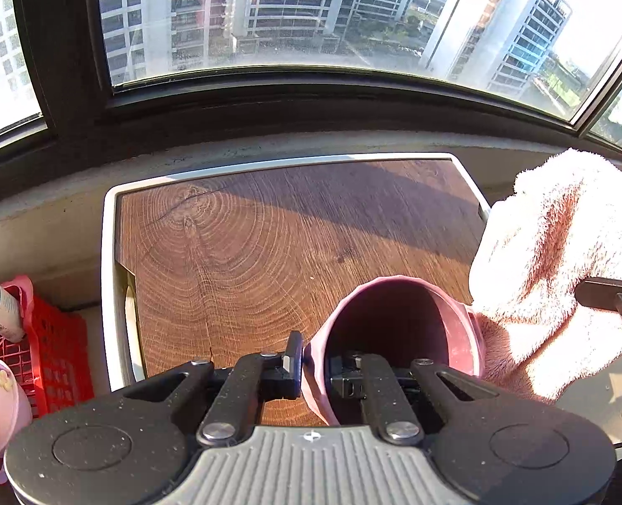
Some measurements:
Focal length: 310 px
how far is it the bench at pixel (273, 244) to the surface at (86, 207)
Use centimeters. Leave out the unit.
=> 21.4
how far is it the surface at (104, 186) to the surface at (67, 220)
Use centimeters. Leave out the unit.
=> 6.5
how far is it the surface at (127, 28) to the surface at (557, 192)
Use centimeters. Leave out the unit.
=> 36.4
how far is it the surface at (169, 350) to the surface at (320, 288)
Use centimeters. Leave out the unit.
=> 11.9
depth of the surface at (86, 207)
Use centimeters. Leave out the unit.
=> 26.8
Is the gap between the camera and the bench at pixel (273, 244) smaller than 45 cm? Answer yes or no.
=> yes
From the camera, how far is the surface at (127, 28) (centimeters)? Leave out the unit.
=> 20.7
